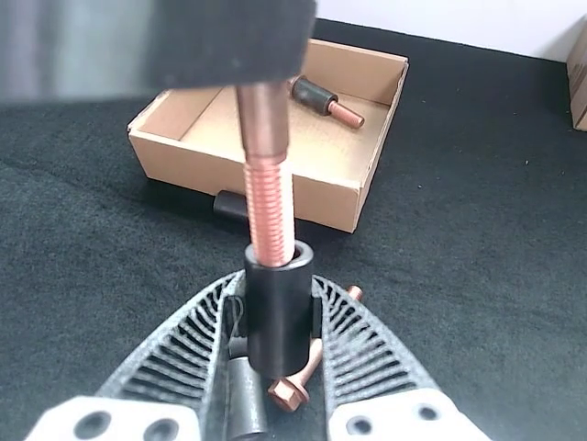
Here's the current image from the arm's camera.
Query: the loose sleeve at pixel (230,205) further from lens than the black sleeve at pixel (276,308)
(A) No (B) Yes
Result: (B)
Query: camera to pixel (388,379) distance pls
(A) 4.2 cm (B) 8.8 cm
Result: (B)
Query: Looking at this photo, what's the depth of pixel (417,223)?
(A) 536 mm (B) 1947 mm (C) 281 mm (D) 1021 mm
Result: (C)
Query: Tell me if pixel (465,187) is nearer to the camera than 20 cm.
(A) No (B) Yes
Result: (A)
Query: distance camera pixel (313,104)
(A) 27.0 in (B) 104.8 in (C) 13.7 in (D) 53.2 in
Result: (C)
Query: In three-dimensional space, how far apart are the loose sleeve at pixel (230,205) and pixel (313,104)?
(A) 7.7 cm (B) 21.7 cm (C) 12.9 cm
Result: (C)
